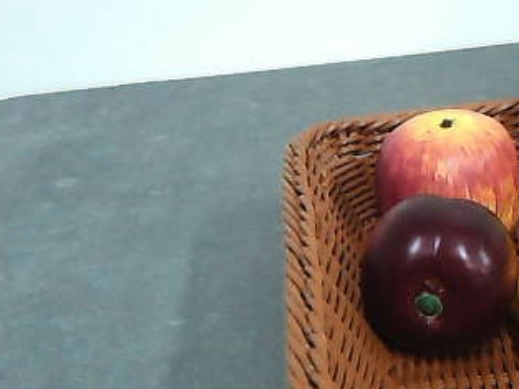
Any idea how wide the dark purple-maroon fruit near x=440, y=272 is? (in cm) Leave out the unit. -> 6.1
